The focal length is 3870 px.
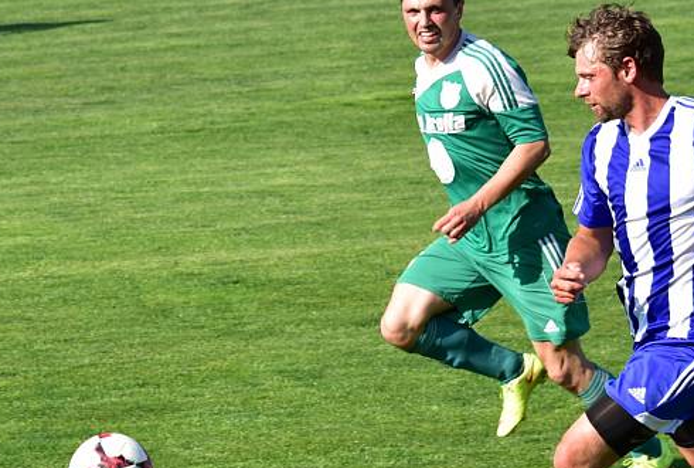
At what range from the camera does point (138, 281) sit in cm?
2611

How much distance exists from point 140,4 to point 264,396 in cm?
3348

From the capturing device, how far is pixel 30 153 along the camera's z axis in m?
35.2

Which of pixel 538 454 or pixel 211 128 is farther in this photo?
pixel 211 128

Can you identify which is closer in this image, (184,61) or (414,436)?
(414,436)

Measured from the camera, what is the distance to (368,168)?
33.0m

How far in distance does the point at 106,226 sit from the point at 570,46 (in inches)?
629

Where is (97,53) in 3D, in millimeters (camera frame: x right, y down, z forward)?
(-2969, -2145, 46104)

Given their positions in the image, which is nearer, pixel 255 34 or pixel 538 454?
pixel 538 454

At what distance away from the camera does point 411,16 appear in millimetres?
17511

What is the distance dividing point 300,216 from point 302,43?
1659cm

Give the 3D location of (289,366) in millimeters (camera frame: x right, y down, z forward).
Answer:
(-325, 750, 21942)

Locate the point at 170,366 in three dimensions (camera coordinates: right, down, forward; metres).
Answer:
(-1.00, 0.75, 22.02)

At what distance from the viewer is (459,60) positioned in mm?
17597

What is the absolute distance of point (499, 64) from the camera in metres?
17.4

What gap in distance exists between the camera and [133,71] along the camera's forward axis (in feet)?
143

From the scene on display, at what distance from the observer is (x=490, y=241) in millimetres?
17663

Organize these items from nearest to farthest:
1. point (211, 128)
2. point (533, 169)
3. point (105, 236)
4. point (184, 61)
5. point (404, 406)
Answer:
point (533, 169) → point (404, 406) → point (105, 236) → point (211, 128) → point (184, 61)

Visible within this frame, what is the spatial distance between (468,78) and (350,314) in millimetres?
6874

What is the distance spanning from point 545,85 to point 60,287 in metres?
14.7

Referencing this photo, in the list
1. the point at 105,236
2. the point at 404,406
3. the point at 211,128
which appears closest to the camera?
the point at 404,406

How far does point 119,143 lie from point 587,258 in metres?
22.0

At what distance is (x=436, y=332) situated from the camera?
59.9 feet
